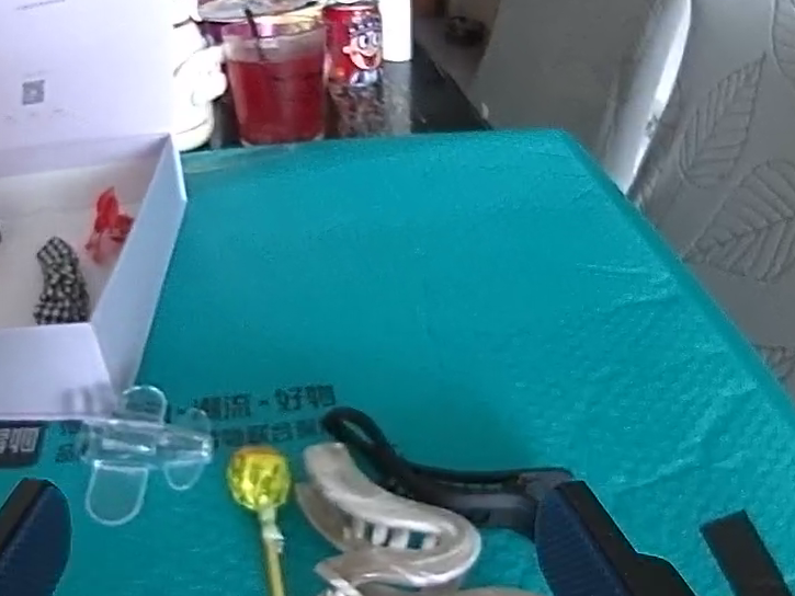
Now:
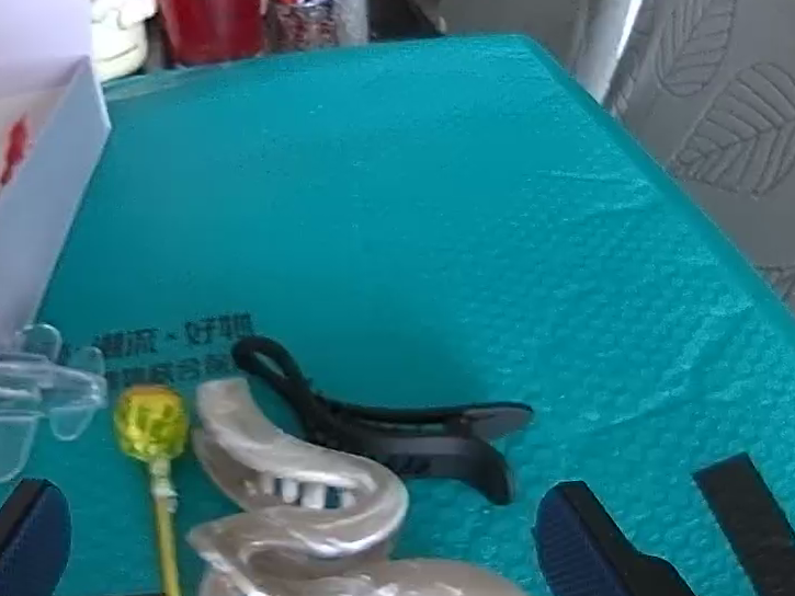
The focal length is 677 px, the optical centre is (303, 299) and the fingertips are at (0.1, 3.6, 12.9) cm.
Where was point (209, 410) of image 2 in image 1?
[317, 468]
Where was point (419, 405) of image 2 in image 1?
[481, 468]
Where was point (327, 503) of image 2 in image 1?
[410, 545]
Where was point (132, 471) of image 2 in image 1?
[240, 518]
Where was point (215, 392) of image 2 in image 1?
[320, 453]
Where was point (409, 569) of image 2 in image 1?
[484, 595]
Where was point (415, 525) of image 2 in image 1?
[480, 564]
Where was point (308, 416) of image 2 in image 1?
[394, 476]
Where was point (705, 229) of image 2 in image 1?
[717, 319]
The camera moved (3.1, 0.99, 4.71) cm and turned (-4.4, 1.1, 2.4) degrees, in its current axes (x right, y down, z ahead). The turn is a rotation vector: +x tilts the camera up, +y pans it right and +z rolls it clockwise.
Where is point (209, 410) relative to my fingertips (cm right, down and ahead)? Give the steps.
In image 1: (317, 468)
Lens distortion: small
Without the rotation = (317, 468) rotated by (4.4, -1.1, -2.4) degrees = (310, 413)
Disparity in x = 310 - 209 = 101 px
Pixels from centre = 310 - 303 = 7 px
Depth = (focal length * move right - pixels from centre * move ahead) / disparity = (677 * 3.1 - 7 * 4.71) / 101 = (2098.7 - 32.97) / 101 = 2065.73 / 101 = 20.5 cm
Right of the camera = (x - centre x) * depth / focal length = (209 - 303) * 20.5 / 677 = -2.8 cm
Down from the camera = (y - centre y) * depth / focal length = (410 - 299) * 20.5 / 677 = 3.4 cm
From the fingertips = (right, down, depth) - fingertips = (-2.8, 3.4, 20.5) - (0.1, 3.6, 12.9) = (-2.9, -0.2, 7.6) cm
If I closed now, would that point be between the fingertips? no
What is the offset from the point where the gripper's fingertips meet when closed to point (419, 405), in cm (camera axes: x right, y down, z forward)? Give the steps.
In image 1: (481, 468)
Lens distortion: too large to triangulate
Depth ~ 23.7 cm
Right of the camera = (x - centre x) * depth / focal length = (419 - 303) * 23.7 / 677 = 4.1 cm
Down from the camera = (y - centre y) * depth / focal length = (405 - 299) * 23.7 / 677 = 3.7 cm
From the fingertips = (right, down, depth) - fingertips = (4.1, 3.7, 23.7) - (0.1, 3.6, 12.9) = (4.0, 0.1, 10.8) cm
If I closed now, would that point be between the fingertips? no
